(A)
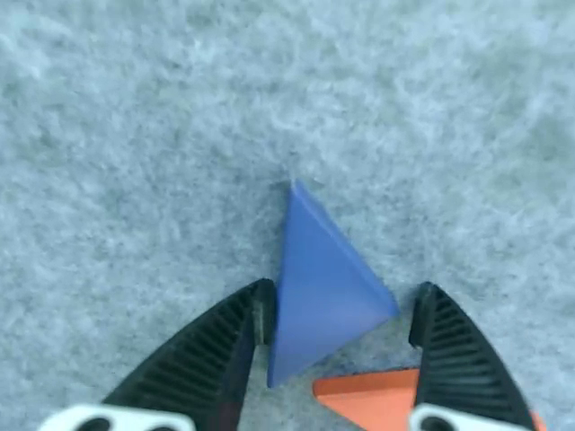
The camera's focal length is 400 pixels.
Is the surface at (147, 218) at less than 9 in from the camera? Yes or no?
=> yes
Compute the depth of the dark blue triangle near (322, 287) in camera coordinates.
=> 4.1 in
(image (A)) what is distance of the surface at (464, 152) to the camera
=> 3.9 in
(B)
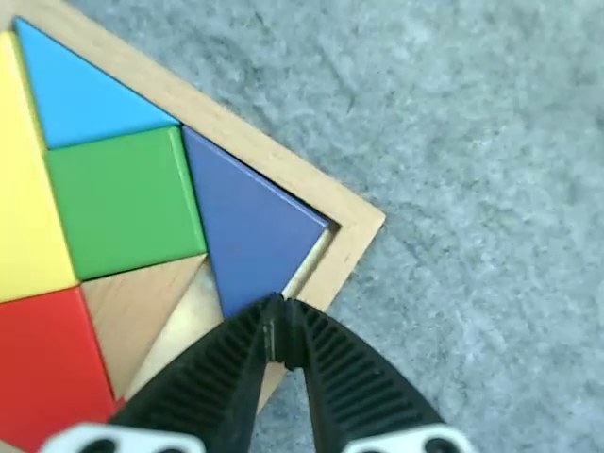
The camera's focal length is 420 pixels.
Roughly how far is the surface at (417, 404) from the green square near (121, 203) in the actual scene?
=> 3.6 in
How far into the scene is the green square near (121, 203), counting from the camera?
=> 4.6 in
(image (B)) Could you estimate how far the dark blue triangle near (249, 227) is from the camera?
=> 4.7 in
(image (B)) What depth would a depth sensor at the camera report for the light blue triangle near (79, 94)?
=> 4.5 in
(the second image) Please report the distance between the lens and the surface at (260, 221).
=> 4.7 in
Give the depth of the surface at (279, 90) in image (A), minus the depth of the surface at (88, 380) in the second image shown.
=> -1.0 in
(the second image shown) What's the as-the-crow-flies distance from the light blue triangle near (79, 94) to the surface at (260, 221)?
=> 2.3 in
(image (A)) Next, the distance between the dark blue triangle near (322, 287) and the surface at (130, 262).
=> 2.2 in
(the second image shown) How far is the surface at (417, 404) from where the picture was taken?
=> 3.3 in
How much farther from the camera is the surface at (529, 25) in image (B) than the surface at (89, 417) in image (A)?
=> 2.1 in
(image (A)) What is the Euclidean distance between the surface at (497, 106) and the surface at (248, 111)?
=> 2.3 in
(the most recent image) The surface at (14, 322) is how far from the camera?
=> 4.6 in
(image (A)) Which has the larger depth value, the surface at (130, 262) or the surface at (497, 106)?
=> the surface at (130, 262)
